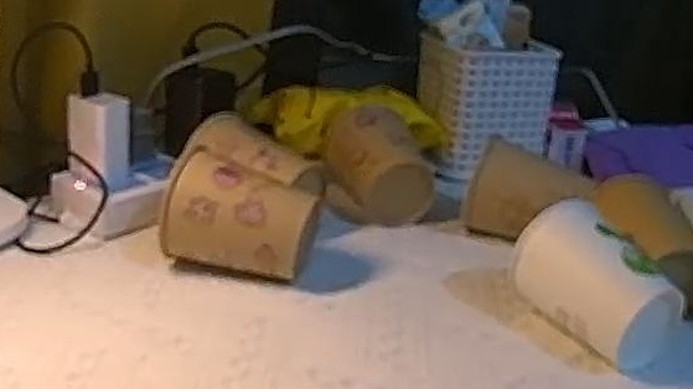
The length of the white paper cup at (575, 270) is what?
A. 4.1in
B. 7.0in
A
